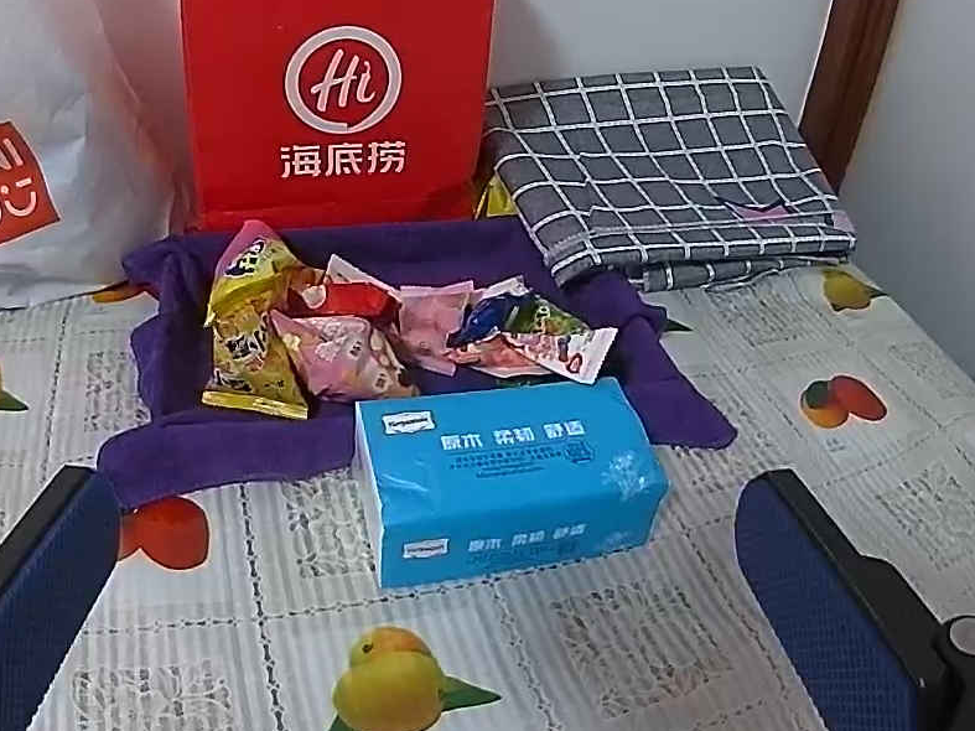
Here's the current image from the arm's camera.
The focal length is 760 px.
1. If you could just squeeze the blue tissue pack through an opening, would the grey checked cloth @ (685, 179) make it through that same opening?
[A] yes
[B] no
[B] no
2. If only a small patch of counter is free, is the grey checked cloth @ (685, 179) the worse one to put there rather than the blue tissue pack?
[A] yes
[B] no
[A] yes
